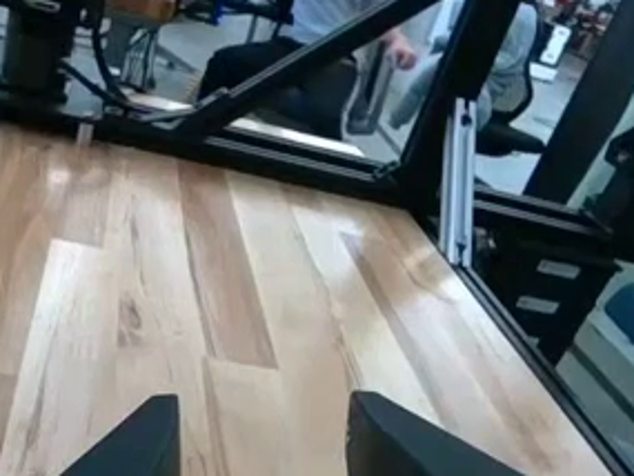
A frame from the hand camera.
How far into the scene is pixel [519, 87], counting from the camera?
Maybe 3546 mm.
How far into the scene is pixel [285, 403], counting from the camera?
Maybe 361 mm.
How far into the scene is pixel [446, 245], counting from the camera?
Maybe 634 mm.
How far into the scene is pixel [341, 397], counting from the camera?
Maybe 385 mm.
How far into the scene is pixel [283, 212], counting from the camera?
Maybe 605 mm.
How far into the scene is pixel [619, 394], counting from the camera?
Maybe 2375 mm.
